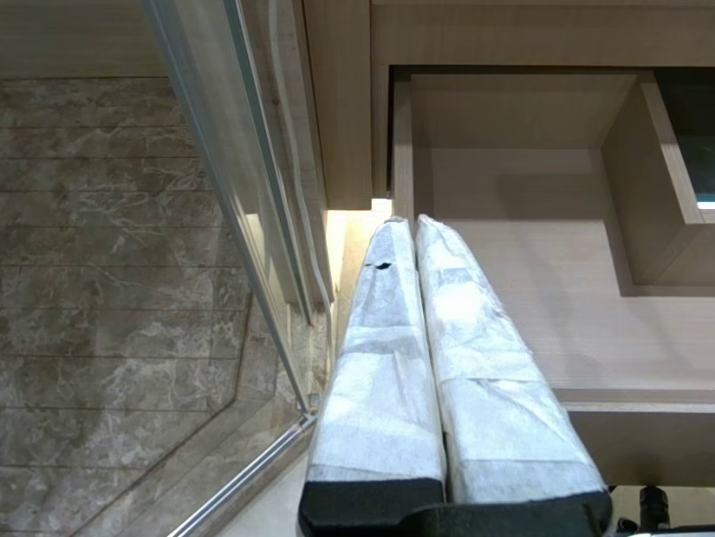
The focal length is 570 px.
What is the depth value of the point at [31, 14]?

97.4 cm.

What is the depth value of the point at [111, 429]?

72.9 cm.

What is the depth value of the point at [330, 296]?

79.0 cm.

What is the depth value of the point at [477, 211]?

63.7 cm.

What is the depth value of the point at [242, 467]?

70.1 cm.

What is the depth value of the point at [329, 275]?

74.6 cm.

